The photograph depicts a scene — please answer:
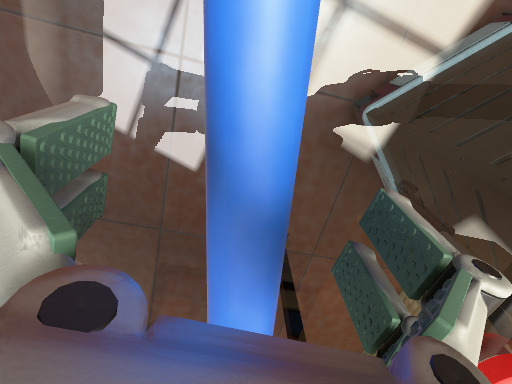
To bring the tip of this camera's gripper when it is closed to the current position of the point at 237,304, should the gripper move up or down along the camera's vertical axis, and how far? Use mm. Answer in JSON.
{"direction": "down", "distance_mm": 56}

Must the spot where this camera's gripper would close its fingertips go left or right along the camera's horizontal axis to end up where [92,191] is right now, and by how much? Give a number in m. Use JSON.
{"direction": "left", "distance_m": 0.055}

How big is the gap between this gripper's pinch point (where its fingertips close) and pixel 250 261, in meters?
0.03

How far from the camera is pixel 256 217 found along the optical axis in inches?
5.09

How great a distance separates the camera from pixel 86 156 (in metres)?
0.09

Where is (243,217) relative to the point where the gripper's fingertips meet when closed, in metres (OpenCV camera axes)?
(0.001, 0.008, 0.000)

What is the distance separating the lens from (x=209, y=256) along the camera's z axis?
0.15 meters

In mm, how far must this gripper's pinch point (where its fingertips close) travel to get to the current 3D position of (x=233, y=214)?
7

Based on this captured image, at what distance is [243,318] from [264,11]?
0.14m

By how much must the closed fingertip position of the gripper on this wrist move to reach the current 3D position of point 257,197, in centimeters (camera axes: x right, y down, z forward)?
(0.7, -0.1, -0.4)

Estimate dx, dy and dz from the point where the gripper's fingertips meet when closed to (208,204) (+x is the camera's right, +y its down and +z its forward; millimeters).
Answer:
(-16, 3, 12)

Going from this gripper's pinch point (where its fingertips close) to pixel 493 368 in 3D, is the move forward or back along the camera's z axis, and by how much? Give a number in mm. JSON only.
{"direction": "forward", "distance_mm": 126}

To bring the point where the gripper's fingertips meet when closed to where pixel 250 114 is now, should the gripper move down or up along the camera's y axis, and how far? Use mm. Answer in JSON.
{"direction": "up", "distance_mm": 32}

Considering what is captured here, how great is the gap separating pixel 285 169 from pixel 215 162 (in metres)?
0.03

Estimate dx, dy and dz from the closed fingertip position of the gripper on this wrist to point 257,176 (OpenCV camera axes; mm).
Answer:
(7, -10, -9)

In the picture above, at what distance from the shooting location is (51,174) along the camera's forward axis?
0.256ft

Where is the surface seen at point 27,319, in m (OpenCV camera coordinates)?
(-0.025, 0.014, 0.032)

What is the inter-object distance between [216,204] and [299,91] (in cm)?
6.0

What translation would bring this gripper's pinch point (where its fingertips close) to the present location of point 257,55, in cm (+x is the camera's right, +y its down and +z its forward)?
(0.7, -5.0, -3.0)

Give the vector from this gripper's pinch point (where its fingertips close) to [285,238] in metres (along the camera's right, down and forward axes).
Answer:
(0.022, 0.021, 0.022)
